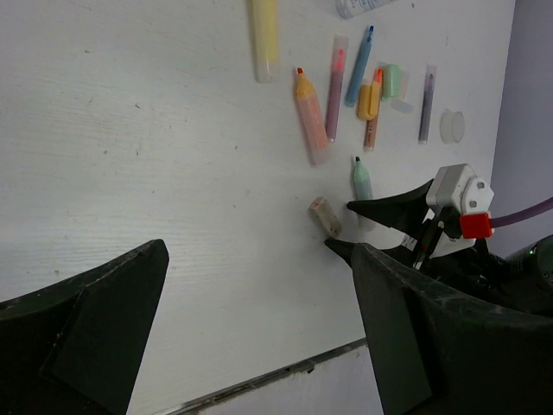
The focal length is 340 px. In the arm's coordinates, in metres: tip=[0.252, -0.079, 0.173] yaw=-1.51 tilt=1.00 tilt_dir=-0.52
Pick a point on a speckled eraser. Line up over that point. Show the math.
Speckled eraser: pixel (321, 211)
Going straight down, the gripper lands at: (135, 215)
Offset right in the picture ≈ 0.206 m
Offset up in the picture ≈ -0.010 m
Picture right, in the arm's axes = (cos(yaw), sin(yaw)) = (cos(-1.51), sin(-1.51)) = (0.061, -0.998)
Picture up, in the arm's axes = (-sin(yaw), cos(yaw)) = (0.998, 0.061)
Move = offset right × picture right + offset up × picture up = 0.206 × (0.061, -0.998) + (-0.010) × (0.998, 0.061) = (0.003, -0.206) m
Target = tip + move = (0.252, -0.079) + (0.003, -0.206) = (0.255, -0.285) m
Length of the move = √(0.003² + (-0.206)²) = 0.206 m
Lined up before the move (within 0.02 m)? 0.206 ≥ 0.02, so no
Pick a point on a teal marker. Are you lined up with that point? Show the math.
Teal marker: pixel (361, 179)
Going straight down, the gripper lands at: (135, 215)
Offset right in the picture ≈ 0.275 m
Offset up in the picture ≈ 0.026 m
Picture right, in the arm's axes = (cos(yaw), sin(yaw)) = (cos(-1.51), sin(-1.51)) = (0.061, -0.998)
Picture up, in the arm's axes = (-sin(yaw), cos(yaw)) = (0.998, 0.061)
Move = offset right × picture right + offset up × picture up = 0.275 × (0.061, -0.998) + 0.026 × (0.998, 0.061) = (0.043, -0.273) m
Target = tip + move = (0.252, -0.079) + (0.043, -0.273) = (0.295, -0.352) m
Length of the move = √(0.043² + (-0.273)²) = 0.276 m
Lined up (within 0.02 m)? 0.276 ≥ 0.02, so no
